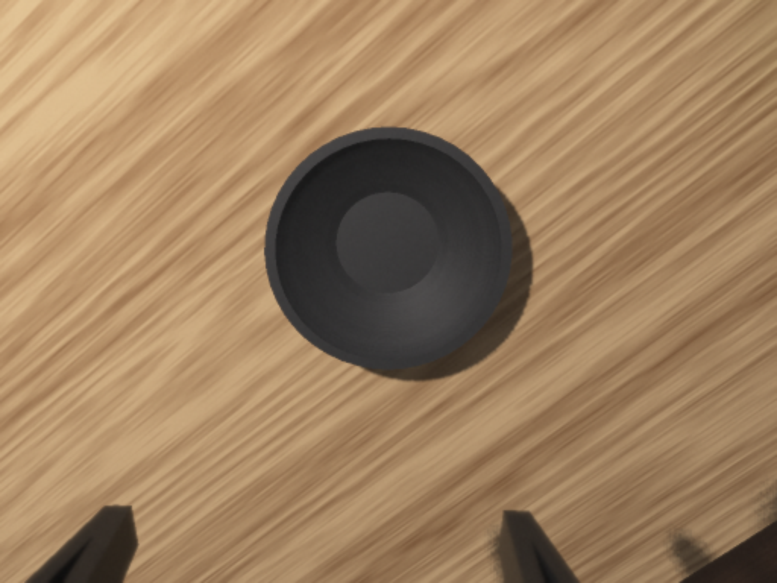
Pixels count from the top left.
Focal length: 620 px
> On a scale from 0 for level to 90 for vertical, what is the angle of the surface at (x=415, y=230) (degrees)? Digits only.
0
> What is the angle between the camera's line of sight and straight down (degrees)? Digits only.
16
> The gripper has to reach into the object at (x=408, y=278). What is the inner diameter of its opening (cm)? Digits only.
9.8
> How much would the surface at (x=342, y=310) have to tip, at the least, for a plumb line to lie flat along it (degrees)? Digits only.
49
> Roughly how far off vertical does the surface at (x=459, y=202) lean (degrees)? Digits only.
48
